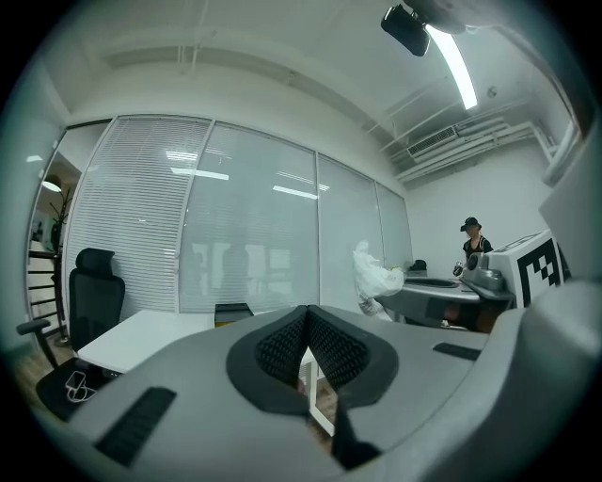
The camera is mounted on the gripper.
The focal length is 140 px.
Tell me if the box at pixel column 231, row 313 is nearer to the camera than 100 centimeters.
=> yes
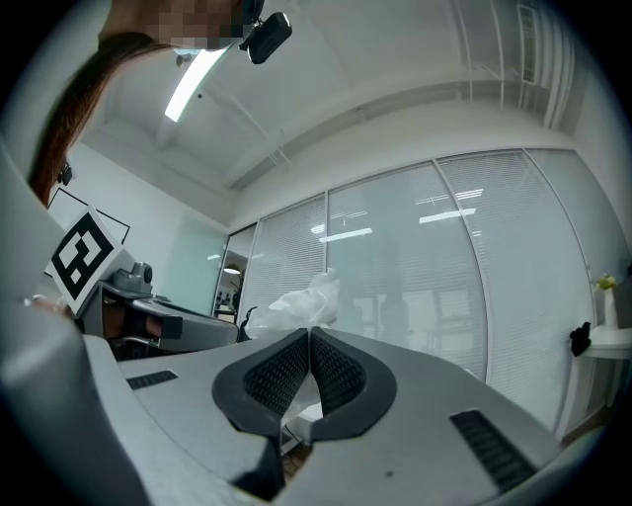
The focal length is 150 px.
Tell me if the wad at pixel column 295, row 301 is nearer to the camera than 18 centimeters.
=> yes
